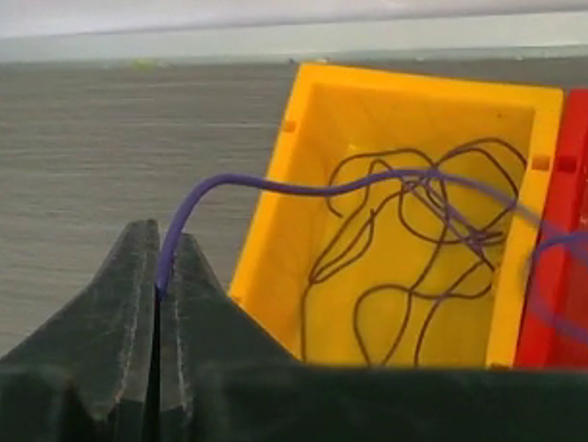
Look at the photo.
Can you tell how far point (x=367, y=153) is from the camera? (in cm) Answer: approximately 42.1 centimetres
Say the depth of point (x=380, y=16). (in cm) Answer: approximately 47.7 centimetres
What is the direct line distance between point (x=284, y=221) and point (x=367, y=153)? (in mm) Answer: approximately 81 millimetres
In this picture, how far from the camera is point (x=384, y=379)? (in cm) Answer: approximately 3.7 centimetres
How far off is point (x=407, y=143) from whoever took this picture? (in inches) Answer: approximately 15.9 inches
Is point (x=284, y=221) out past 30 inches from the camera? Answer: no
